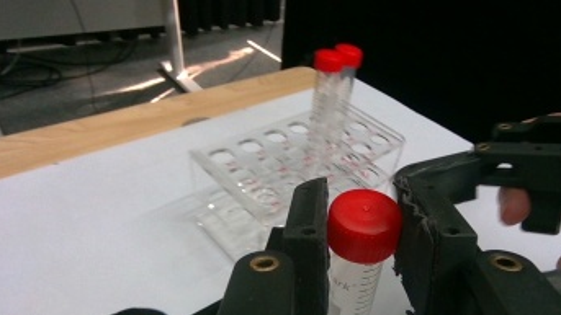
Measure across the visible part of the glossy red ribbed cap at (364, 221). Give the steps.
Actual size ≈ 1.9 cm
Edges: (364, 190), (364, 263)
Apparent size = 263 − 190 = 73 px
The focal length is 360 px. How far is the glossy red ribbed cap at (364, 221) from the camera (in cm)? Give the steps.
Depth = focal length × actual size / apparent size = 360 × 1.9 / 73 = 9.4 cm
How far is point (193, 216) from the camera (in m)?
0.297
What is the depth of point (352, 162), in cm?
27.3
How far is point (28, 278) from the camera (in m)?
0.233
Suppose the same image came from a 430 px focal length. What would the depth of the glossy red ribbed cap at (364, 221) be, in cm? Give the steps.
Depth = focal length × actual size / apparent size = 430 × 1.9 / 73 = 11.2 cm
